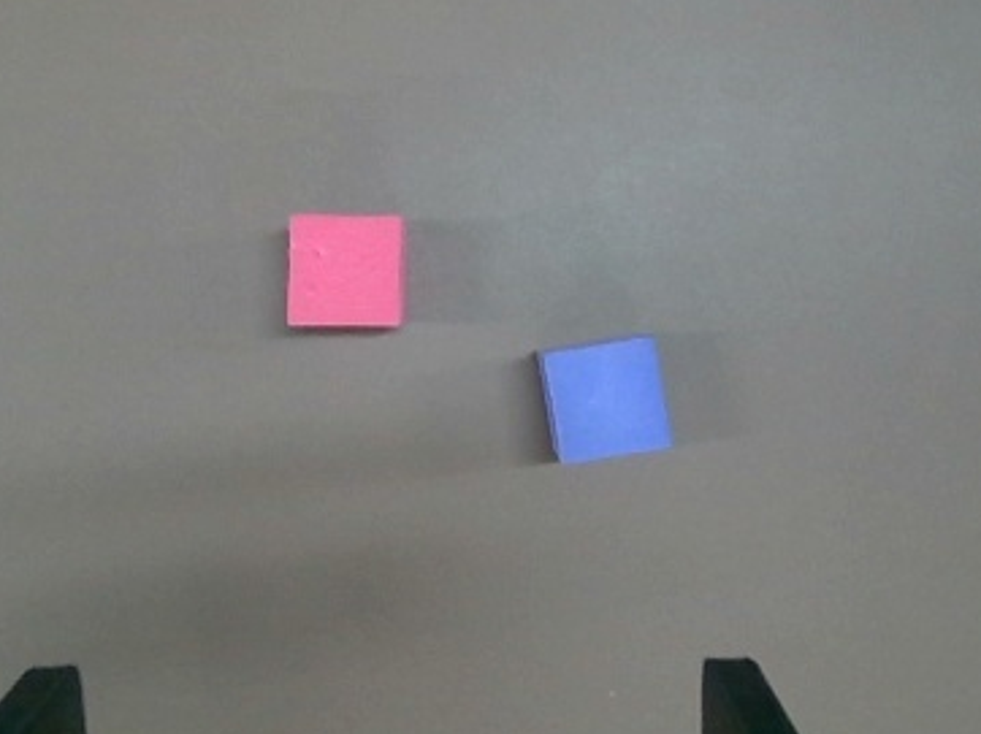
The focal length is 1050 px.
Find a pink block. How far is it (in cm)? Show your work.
Location: (345, 255)
Edges: (291, 270), (402, 270)
Span in the image = 402 - 291 = 111 px
Real span ~ 5.9 cm
Depth = focal length * real span / span in the image = 1050 * 5.9 / 111 = 55.8 cm
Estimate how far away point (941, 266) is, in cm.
61.3
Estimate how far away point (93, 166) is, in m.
0.613
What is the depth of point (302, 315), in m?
0.555
